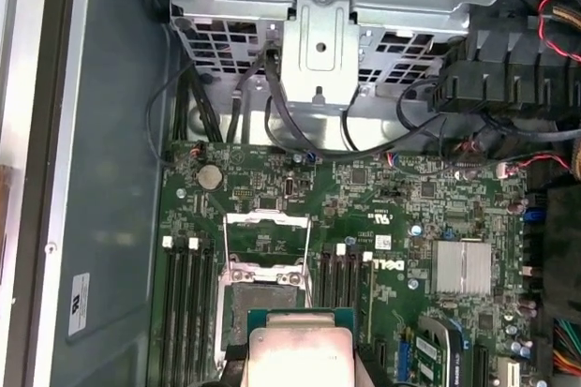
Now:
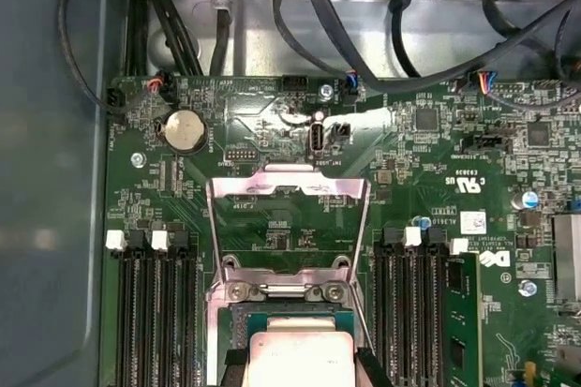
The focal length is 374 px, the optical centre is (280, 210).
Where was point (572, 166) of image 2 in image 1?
[447, 210]
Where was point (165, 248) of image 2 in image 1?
[196, 248]
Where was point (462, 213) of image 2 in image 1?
[376, 236]
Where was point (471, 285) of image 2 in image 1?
[369, 279]
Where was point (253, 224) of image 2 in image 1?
[249, 236]
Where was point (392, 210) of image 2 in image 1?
[334, 232]
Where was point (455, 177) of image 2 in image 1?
[374, 214]
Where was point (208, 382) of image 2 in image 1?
[216, 329]
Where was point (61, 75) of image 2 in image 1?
[144, 148]
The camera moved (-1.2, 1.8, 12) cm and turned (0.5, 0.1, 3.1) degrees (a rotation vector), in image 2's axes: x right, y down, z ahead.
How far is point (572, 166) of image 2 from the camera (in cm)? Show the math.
Same point in image 1: (447, 210)
Lens distortion: small
Corrected for the turn = (447, 210) rotated by (-0.5, -0.1, -3.1) degrees = (446, 204)
Parallax in x = 446 - 572 = -126 px
Pixels from centre = 446 - 280 = 166 px
Depth = (focal length × move right - pixels from centre × move ahead) / parallax = (374 × (-1.2) - 166 × 12) / (-126) = (-448.8 - 1992) / (-126) = -2440.8 / (-126) = 19.4 cm
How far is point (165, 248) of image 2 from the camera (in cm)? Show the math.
Same point in image 1: (196, 248)
Lens distortion: small
Corrected for the turn = (196, 248) rotated by (-0.5, -0.1, -3.1) degrees = (198, 256)
Parallax in x = 198 - 165 = 33 px
Pixels from centre = 198 - 280 = -82 px
Depth = (focal length × move right - pixels from centre × move ahead) / parallax = (374 × (-1.2) - (-82) × 12) / 33 = (-448.8 - (-984)) / 33 = 535.2 / 33 = 16.2 cm
